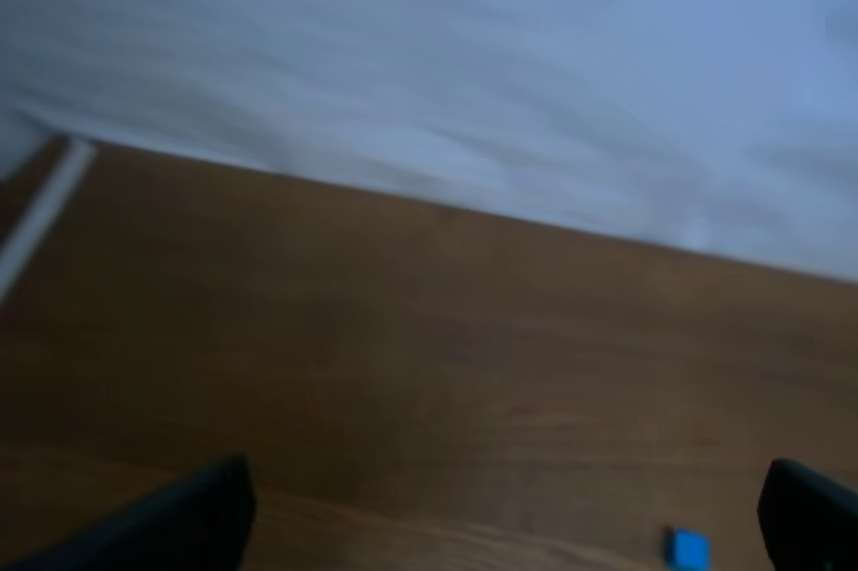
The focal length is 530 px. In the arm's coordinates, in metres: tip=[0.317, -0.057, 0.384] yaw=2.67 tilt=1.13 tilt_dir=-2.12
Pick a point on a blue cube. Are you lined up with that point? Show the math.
Blue cube: pixel (687, 548)
Going straight down, the gripper lands: below the picture
Error right in the picture ≈ 0.202 m
Error up in the picture ≈ 0.077 m
Picture right, in the arm's axes = (cos(yaw), sin(yaw)) = (cos(2.67), sin(2.67)) = (-0.891, 0.454)
Picture up, in the arm's axes = (-sin(yaw), cos(yaw)) = (-0.454, -0.891)
Move = error right × picture right + error up × picture up = 0.202 × (-0.891, 0.454) + 0.077 × (-0.454, -0.891) = (-0.215, 0.023) m
New position = tip + move = (0.317, -0.057) + (-0.215, 0.023) = (0.102, -0.034) m
Length of the move = √((-0.215)² + 0.023²) = 0.216 m
Lined up (within 0.02 m)? 0.216 ≥ 0.02, so no
